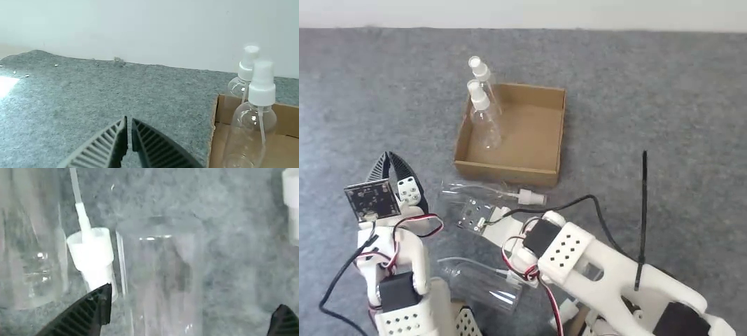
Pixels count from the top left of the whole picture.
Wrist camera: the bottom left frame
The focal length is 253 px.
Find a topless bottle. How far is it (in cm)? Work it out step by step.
Location: (163, 286)
Endpoints: (124, 306), (202, 297)
Size in pixels = √((202 − 124)² + (306 − 297)²) = 79 px
True size ≈ 5.1 cm
Depth = focal length × true size / size in pixels = 253 × 5.1 / 79 = 16.3 cm
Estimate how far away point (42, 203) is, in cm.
14.3
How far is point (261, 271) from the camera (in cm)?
15.9
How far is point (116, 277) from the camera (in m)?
0.160
